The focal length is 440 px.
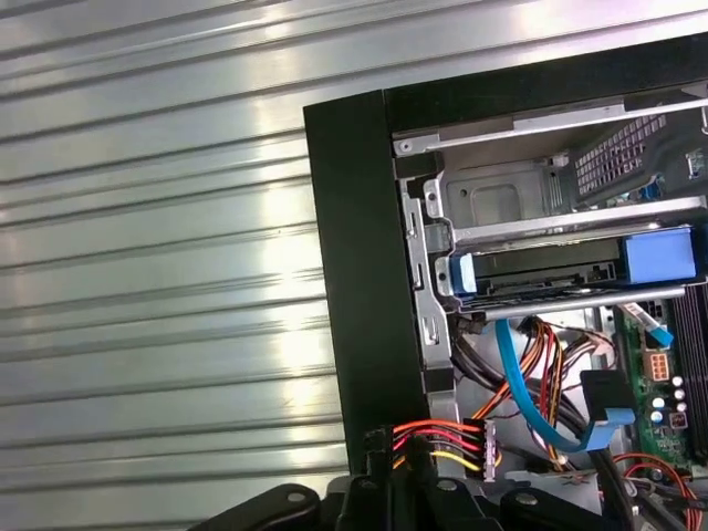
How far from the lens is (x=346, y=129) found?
7.26 inches

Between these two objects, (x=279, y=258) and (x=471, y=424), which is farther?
(x=279, y=258)

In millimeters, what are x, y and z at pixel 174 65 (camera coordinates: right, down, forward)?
(-157, -179, 379)

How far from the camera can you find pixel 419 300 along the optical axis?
0.185m

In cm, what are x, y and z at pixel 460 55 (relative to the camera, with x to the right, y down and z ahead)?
(8.6, -17.3, 35.1)

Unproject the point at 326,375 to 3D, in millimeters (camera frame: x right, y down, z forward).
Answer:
(-22, 86, 360)

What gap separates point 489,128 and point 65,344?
39.5 cm

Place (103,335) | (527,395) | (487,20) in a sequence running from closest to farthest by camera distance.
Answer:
(527,395)
(487,20)
(103,335)

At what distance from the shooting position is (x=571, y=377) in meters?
0.330

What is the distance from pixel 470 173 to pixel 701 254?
18.1cm

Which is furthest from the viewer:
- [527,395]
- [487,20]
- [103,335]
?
[103,335]

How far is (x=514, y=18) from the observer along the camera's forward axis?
346mm

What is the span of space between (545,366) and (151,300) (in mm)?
316

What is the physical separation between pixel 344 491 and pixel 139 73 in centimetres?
40.2

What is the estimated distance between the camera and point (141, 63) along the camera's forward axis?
38.2 cm

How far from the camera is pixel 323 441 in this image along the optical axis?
36.0cm

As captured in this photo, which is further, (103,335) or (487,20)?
(103,335)

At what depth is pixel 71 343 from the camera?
0.386 m

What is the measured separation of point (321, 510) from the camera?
10.2 cm

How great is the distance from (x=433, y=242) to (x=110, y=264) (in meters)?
0.312

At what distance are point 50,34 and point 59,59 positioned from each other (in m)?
0.024

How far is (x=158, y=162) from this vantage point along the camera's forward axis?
0.379 meters
